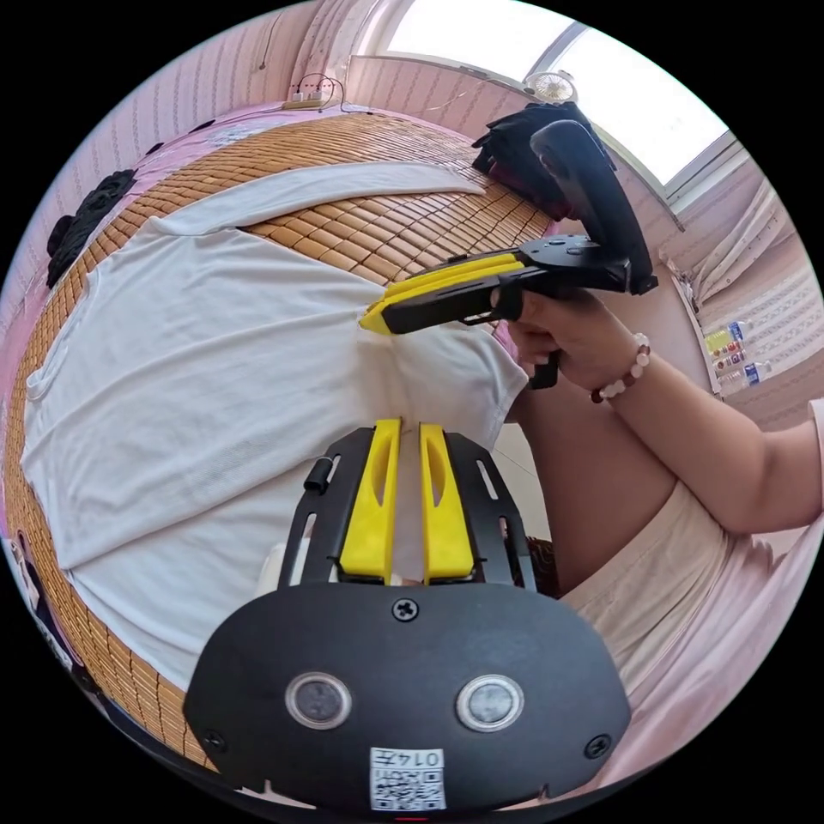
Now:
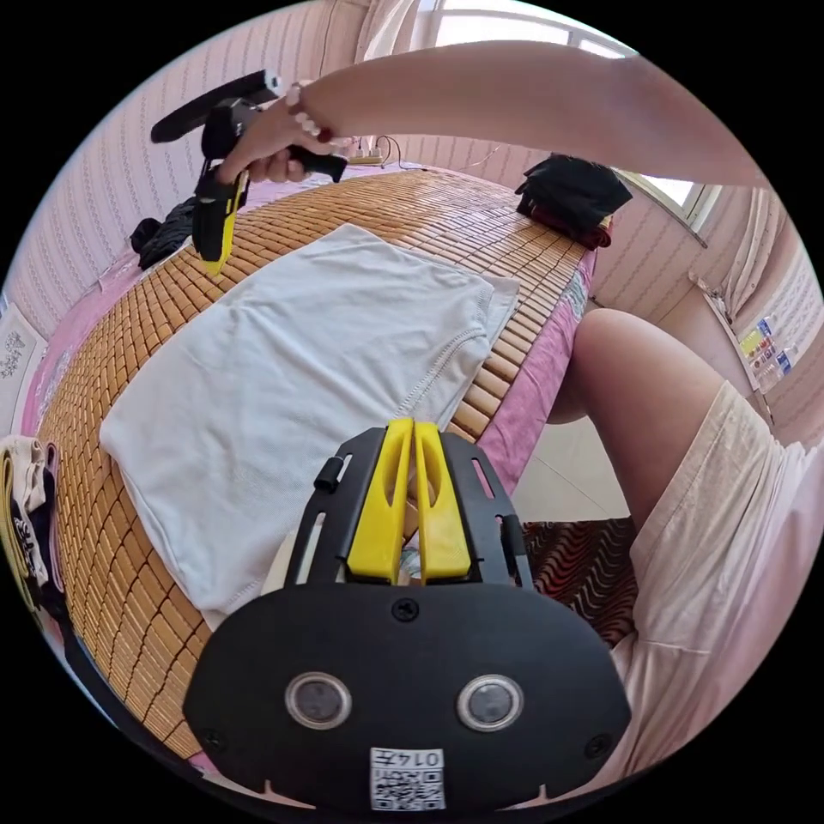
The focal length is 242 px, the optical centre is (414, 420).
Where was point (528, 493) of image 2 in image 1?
hidden
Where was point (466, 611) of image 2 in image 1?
on the gripper
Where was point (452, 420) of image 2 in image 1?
hidden
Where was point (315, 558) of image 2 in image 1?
on the gripper
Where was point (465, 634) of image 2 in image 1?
on the gripper
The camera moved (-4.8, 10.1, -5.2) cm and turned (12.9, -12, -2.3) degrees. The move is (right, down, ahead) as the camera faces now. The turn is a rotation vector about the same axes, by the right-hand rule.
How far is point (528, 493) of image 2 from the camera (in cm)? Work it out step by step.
Match in image 1: hidden, so can't triangulate
Estimated depth ≈ 67.4 cm
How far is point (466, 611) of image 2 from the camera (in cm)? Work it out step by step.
Match in image 1: it moves with the camera, so can't triangulate
Estimated depth ≈ 4.5 cm
